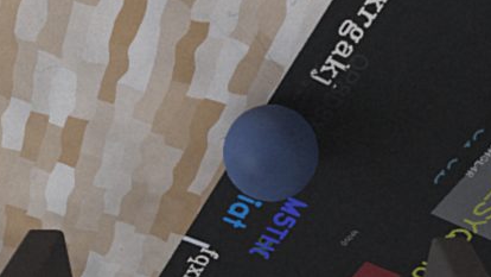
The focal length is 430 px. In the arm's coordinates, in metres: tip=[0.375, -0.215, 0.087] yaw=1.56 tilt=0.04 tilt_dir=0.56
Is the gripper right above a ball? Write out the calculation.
Ball: at (270, 152)
Spot straight below the gripper: (248, 176)
Gap right in the picture: about 0.008 m
Gap up in the picture: about 0.010 m
Picture right, in the arm's axes = (cos(yaw), sin(yaw)) = (cos(1.56), sin(1.56)) = (0.011, 1.000)
Picture up, in the arm's axes = (-sin(yaw), cos(yaw)) = (-1.000, 0.011)
Move = gap right * picture right + gap up * picture up = 0.008 * (0.011, 1.000) + 0.010 * (-1.000, 0.011) = (-0.010, 0.008) m
New position = tip + move = (0.375, -0.215) + (-0.010, 0.008) = (0.365, -0.207) m
Distance to move = sqrt((-0.010)^2 + 0.008^2) = 0.013 m
Lined up (within 0.02 m)? 0.013 < 0.02, so yes
